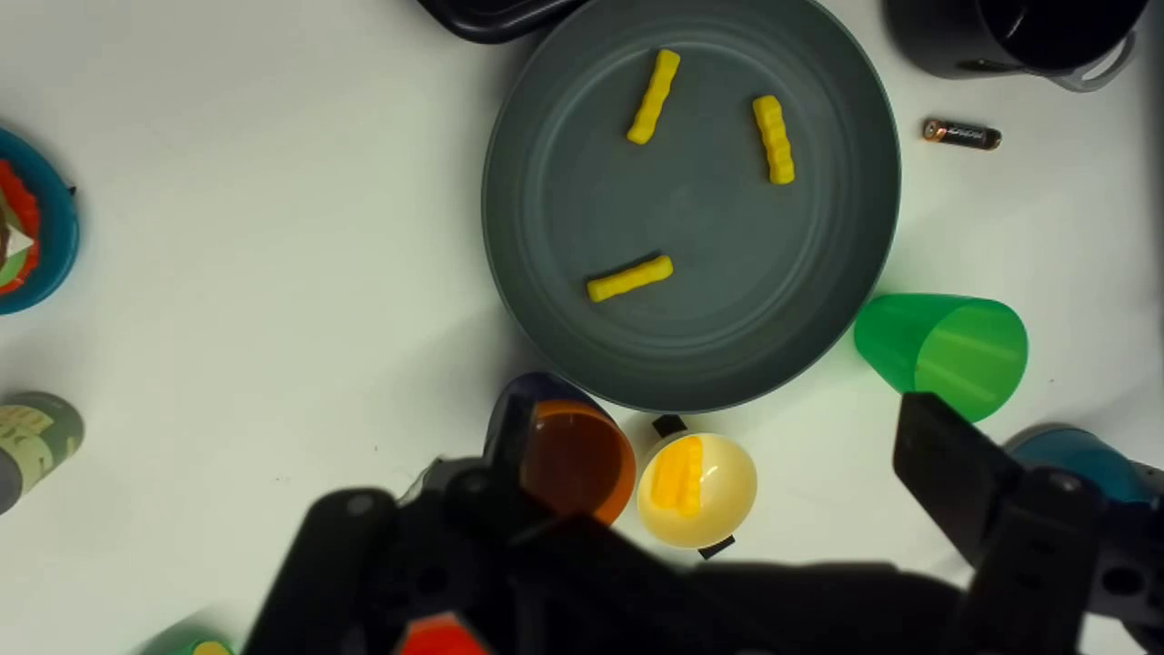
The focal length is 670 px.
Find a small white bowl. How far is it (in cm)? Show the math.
Location: (727, 487)
Edges: (675, 546), (712, 434)
Size in pixels = √((712 - 675)² + (546 - 434)²) = 118 px
Real size ≈ 8.0 cm
Depth = focal length · real size / size in pixels = 670 · 8.0 / 118 = 45.4 cm
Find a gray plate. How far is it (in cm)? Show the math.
Location: (701, 215)
Edges: (481, 206), (898, 206)
Size in pixels = 898 - 481 = 417 px
Real size ≈ 25.1 cm
Depth = focal length · real size / size in pixels = 670 · 25.1 / 417 = 40.3 cm
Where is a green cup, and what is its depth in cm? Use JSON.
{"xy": [968, 355], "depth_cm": 43.1}
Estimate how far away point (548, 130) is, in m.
0.378
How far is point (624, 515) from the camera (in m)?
0.464
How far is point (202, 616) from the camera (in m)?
0.420
